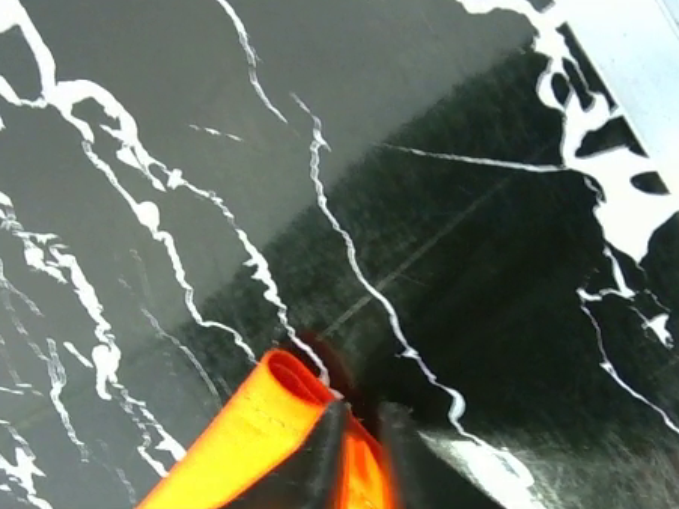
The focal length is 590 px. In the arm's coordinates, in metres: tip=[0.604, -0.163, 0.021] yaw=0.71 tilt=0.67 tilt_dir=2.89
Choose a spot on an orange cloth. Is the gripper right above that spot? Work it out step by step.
Orange cloth: at (279, 404)
Spot straight below the gripper: (372, 406)
Error right in the image ≈ -0.021 m
Error up in the image ≈ 0.001 m
Image right, in the arm's axes = (cos(yaw), sin(yaw)) = (cos(0.71), sin(0.71)) = (0.758, 0.652)
Image up, in the arm's axes = (-sin(yaw), cos(yaw)) = (-0.652, 0.758)
Move = error right × image right + error up × image up = -0.021 × (0.758, 0.652) + 0.001 × (-0.652, 0.758) = (-0.017, -0.013) m
New position = tip + move = (0.604, -0.163) + (-0.017, -0.013) = (0.587, -0.176) m
Distance to move = √((-0.017)² + (-0.013)²) = 0.021 m
Lined up (within 0.02 m)? 0.021 ≥ 0.02, so no
